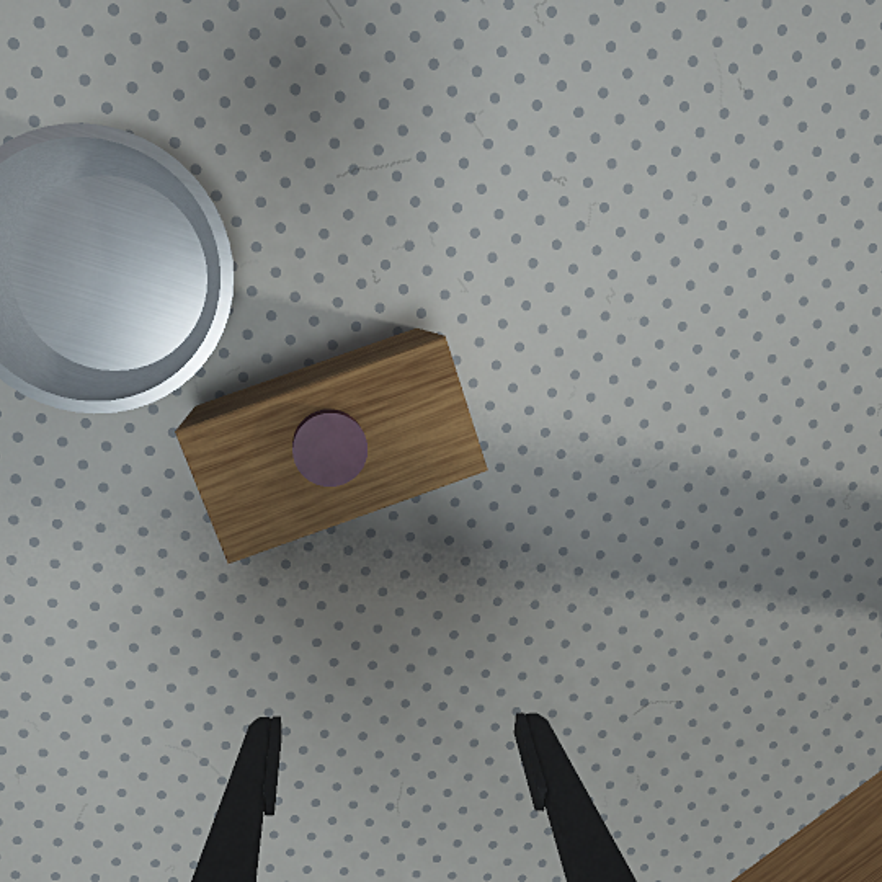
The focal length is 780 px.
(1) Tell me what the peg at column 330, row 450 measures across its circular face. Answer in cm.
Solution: 2.0
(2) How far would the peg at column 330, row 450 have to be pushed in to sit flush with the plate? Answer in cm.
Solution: 0.7
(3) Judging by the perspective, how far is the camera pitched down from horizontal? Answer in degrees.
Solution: 75
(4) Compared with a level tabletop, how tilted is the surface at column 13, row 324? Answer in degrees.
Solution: 65
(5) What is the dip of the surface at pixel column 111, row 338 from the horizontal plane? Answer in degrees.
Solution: 0
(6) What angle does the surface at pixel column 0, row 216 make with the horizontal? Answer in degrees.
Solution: 70
